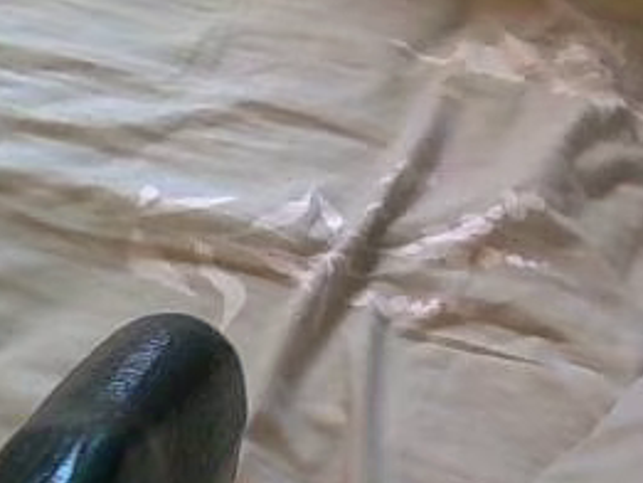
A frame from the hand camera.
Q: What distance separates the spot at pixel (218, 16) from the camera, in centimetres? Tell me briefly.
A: Roughly 65.0 cm.
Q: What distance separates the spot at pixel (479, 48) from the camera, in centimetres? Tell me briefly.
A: Roughly 64.7 cm.
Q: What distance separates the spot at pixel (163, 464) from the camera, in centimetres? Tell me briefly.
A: Roughly 8.3 cm.
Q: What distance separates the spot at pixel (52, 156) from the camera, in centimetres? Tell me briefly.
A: Roughly 54.2 cm.
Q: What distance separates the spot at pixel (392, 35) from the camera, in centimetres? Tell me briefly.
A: Roughly 65.1 cm.
